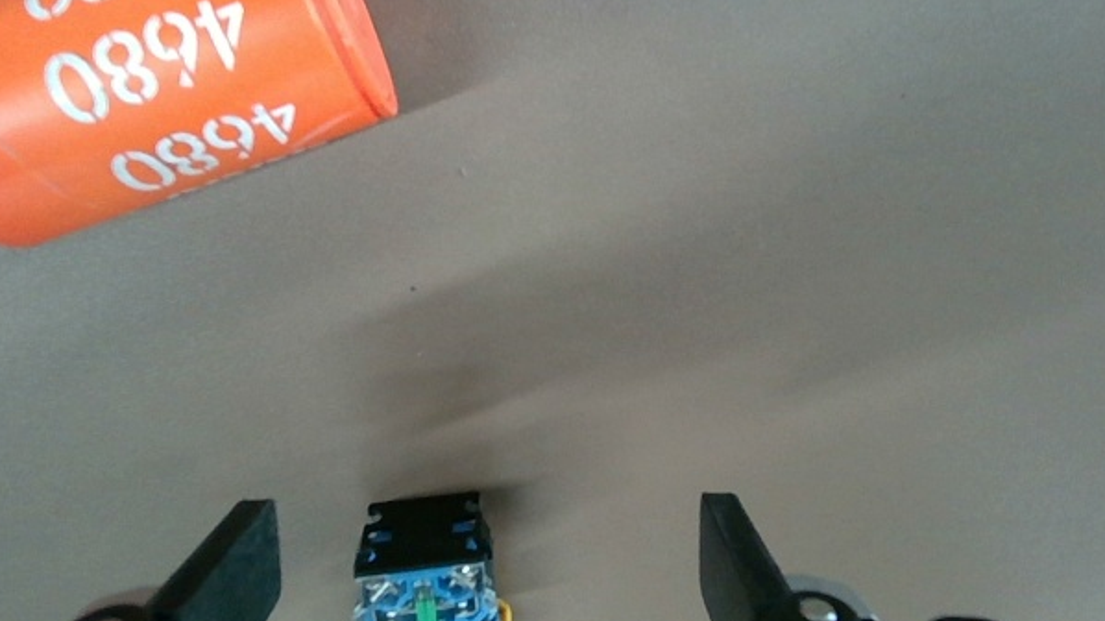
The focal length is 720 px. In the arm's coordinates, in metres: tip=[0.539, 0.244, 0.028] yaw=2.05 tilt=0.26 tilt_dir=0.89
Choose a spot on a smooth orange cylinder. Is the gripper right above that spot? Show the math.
Smooth orange cylinder: at (206, 50)
Spot straight below the gripper: (486, 423)
Offset right in the picture ≈ -0.044 m
Offset up in the picture ≈ 0.105 m
Picture right, in the arm's axes = (cos(yaw), sin(yaw)) = (cos(2.05), sin(2.05)) = (-0.461, 0.887)
Picture up, in the arm's axes = (-sin(yaw), cos(yaw)) = (-0.887, -0.461)
Move = offset right × picture right + offset up × picture up = -0.044 × (-0.461, 0.887) + 0.105 × (-0.887, -0.461) = (-0.073, -0.087) m
New position = tip + move = (0.539, 0.244) + (-0.073, -0.087) = (0.466, 0.157) m
Distance to move = √((-0.073)² + (-0.087)²) = 0.114 m
Lined up (within 0.02 m)? 0.114 ≥ 0.02, so no
